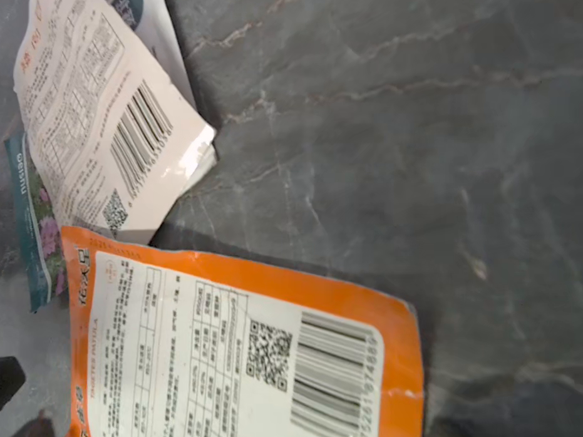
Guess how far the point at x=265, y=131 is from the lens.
13.3 cm
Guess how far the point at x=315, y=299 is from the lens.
12.2 cm
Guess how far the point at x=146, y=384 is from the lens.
16.3 cm
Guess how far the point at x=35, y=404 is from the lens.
24.8 cm
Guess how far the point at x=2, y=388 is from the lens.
19.9 cm
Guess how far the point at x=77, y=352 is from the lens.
19.7 cm
